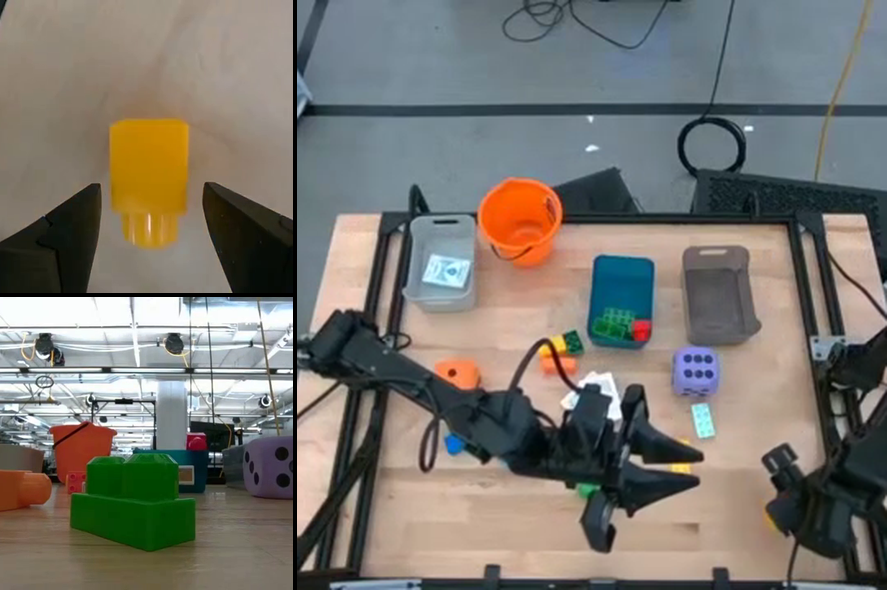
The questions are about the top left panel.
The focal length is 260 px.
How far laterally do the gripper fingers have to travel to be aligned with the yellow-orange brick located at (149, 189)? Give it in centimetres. 0.1 cm to the left, more or less.
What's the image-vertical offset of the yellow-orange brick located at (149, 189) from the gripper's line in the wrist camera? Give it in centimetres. 0.4 cm up in the tool frame.
